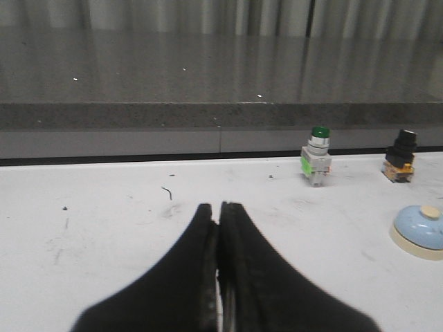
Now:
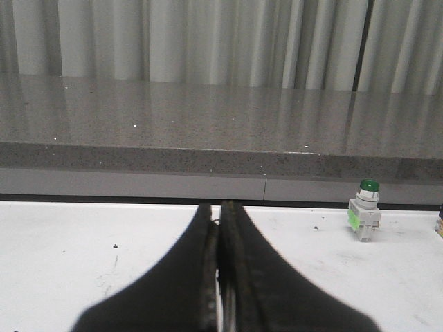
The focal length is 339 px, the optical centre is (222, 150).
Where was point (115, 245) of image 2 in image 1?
[65, 208]
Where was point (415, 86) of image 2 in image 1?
[365, 30]
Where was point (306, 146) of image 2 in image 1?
[260, 96]
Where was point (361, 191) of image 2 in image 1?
[313, 138]
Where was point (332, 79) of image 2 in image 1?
[286, 24]
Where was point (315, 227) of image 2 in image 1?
[270, 176]
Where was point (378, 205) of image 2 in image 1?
[328, 151]
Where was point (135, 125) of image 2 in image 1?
[75, 79]
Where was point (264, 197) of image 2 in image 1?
[219, 150]
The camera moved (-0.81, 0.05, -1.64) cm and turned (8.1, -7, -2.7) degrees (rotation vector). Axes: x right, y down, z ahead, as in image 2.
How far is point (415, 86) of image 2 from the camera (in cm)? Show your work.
In image 1: (365, 30)
Lens distortion: small
Corrected for the turn = (365, 30) rotated by (-8.1, 7, 2.7) degrees = (415, 84)
Parallax in y = 84 - 86 = -2 px, too small to triangulate
Depth ≈ 115.3 cm
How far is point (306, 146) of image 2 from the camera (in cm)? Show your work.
In image 1: (260, 96)
Lens distortion: small
Corrected for the turn = (260, 96) rotated by (-8.1, 7, 2.7) degrees = (303, 147)
Parallax in x = 303 - 306 = -3 px, too small to triangulate
Depth ≈ 54.3 cm
